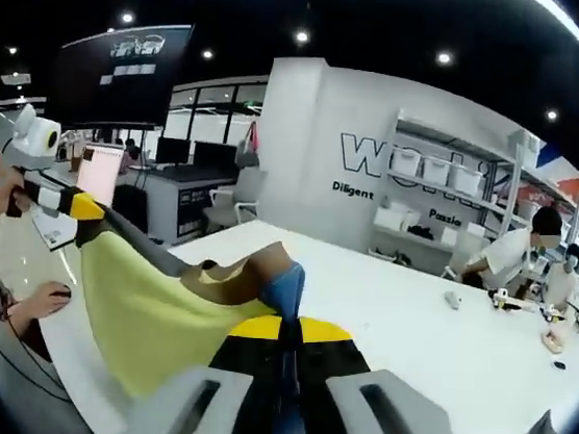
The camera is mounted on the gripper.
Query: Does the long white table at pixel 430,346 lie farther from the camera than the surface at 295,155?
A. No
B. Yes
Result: A
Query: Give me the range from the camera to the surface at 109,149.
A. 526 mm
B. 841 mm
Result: A
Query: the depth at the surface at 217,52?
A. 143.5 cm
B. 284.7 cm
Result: B
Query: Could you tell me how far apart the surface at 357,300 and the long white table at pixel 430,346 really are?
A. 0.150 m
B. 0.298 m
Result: B
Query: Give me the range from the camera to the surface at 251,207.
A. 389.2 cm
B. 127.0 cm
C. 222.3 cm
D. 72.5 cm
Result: C
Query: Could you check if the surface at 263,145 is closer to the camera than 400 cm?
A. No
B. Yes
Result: B
